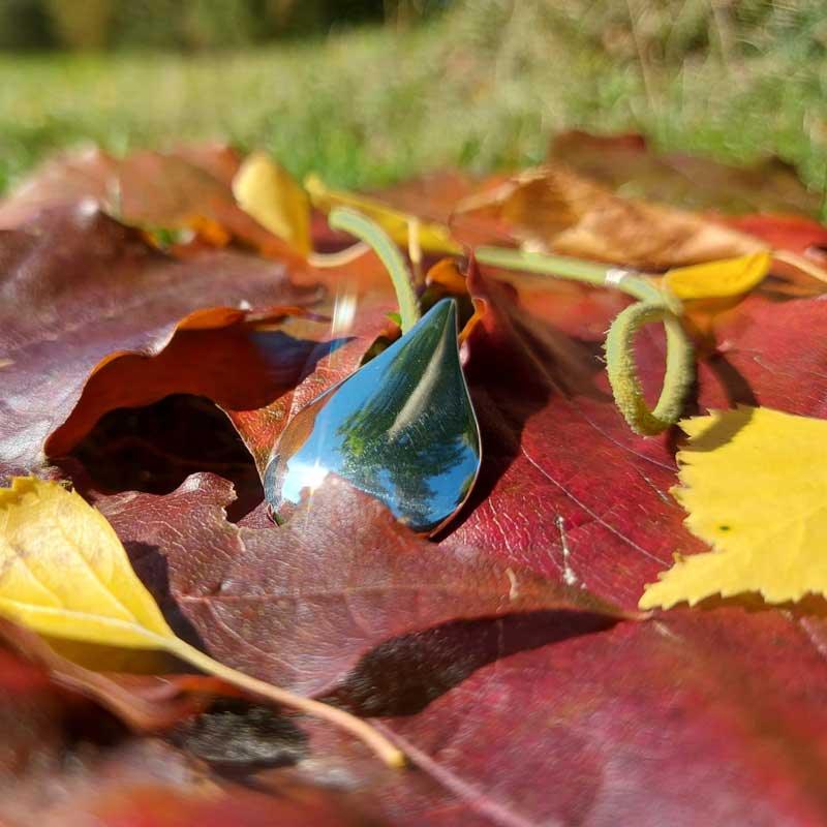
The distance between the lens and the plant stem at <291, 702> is 11.0 centimeters.
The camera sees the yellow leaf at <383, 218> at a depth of 20.5 centimeters.
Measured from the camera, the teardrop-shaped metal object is 13.4 centimeters away.
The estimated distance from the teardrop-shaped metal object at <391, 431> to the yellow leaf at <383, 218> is 7.6 centimeters.
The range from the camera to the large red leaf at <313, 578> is 11.8 centimeters.
